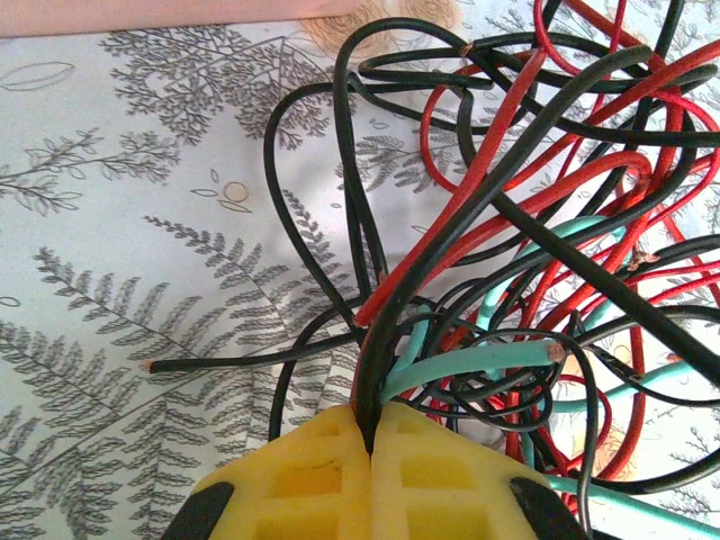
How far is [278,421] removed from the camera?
0.12 meters

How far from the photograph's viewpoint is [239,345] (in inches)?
5.09

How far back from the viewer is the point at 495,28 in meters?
0.20

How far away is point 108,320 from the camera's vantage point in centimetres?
12.0

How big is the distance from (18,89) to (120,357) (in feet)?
0.28

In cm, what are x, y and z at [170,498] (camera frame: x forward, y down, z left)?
(11.4, 6.0, 5.1)

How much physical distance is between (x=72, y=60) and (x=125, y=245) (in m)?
0.06

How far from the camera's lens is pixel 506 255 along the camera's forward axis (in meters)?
0.17

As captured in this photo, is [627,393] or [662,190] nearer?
[662,190]

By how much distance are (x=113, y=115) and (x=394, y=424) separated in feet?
0.42

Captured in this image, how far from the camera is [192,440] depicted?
119 millimetres

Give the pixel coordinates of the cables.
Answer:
(484,141)

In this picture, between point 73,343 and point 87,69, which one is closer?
point 73,343

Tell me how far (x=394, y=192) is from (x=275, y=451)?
0.358 ft

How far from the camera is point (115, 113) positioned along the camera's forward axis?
0.448 feet

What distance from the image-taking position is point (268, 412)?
0.13 metres

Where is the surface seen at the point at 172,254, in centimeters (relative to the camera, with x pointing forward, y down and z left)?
(13.1, -0.5, 5.7)

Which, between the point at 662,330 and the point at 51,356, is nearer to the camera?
the point at 662,330
